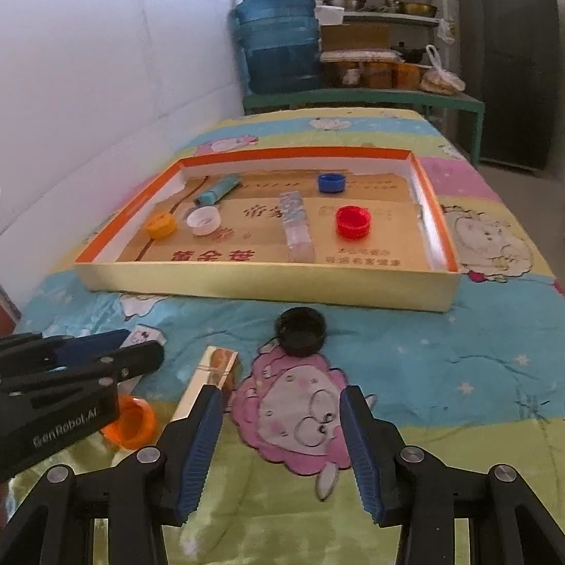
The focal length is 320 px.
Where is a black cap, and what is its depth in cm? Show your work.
Position in the image: (299, 328)
Endpoints: (275, 332), (325, 332)
Span in the image = 325 − 275 = 50 px
Actual span ≈ 2.9 cm
Depth = focal length × actual span / span in the image = 320 × 2.9 / 50 = 18.6 cm
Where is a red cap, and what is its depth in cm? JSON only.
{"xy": [351, 218], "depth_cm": 26.3}
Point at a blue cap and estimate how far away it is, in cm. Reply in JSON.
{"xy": [330, 183], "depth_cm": 30.3}
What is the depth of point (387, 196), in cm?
29.6
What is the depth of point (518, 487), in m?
0.055
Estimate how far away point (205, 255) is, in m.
0.263
